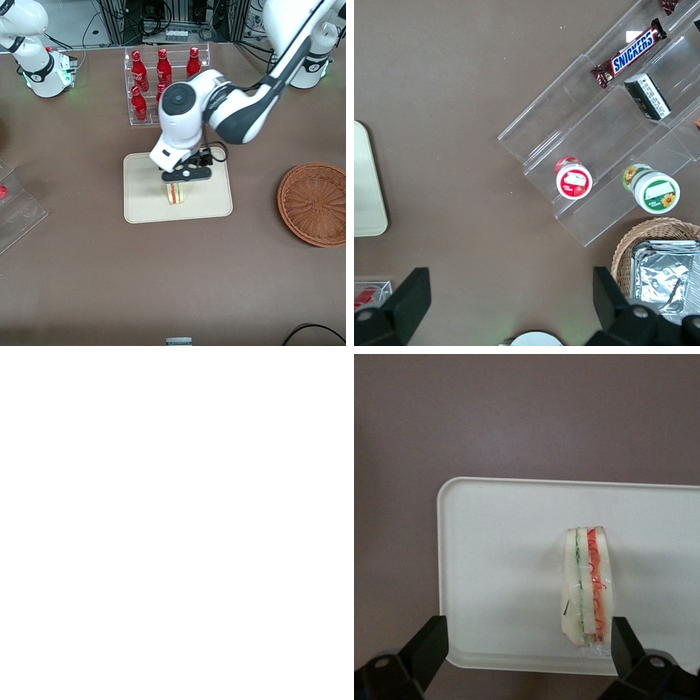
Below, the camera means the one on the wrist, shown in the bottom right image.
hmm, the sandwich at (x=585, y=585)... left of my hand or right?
Right
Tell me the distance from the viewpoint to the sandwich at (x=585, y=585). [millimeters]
313 mm
